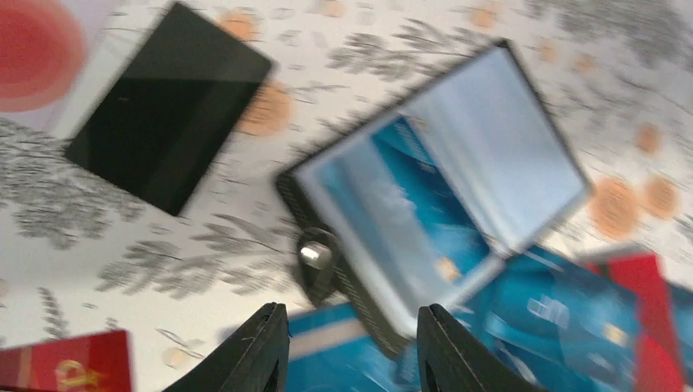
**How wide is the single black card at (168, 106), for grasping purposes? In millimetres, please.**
51 millimetres

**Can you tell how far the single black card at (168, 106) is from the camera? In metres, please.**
0.155 metres

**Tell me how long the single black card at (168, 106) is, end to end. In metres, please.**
0.084 metres

